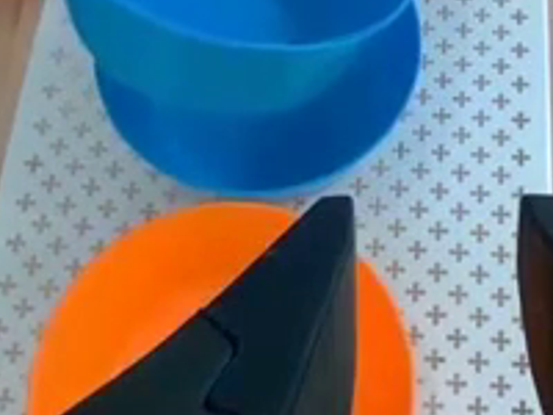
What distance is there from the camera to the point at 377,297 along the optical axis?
295 millimetres

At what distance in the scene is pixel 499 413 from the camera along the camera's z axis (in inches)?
12.72

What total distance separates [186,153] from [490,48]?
14.0 centimetres

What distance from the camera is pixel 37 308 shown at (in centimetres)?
35.0

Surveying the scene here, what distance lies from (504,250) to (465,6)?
107 mm

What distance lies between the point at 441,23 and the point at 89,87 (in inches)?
5.84

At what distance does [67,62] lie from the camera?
0.381 metres

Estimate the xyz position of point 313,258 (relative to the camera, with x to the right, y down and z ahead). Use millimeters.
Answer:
(4, 5, 88)

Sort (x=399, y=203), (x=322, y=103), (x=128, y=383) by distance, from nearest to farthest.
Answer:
(x=128, y=383) → (x=322, y=103) → (x=399, y=203)

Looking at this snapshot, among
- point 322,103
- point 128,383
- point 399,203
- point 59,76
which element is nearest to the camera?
point 128,383

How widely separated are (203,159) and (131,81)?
0.042 meters

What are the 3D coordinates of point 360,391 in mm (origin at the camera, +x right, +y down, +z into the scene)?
(28, 59, 300)

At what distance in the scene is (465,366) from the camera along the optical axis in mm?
329

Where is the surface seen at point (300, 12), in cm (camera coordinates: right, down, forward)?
(0.9, -7.1, 32.2)

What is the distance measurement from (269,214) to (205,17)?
0.074m

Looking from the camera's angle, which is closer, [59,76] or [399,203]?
[399,203]

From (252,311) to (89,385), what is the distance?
0.246 meters

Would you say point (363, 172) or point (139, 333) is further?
point (363, 172)

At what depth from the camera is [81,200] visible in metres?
0.361

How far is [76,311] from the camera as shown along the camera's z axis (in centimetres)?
30.3

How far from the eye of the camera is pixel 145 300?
317 mm

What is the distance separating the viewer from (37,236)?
0.358m
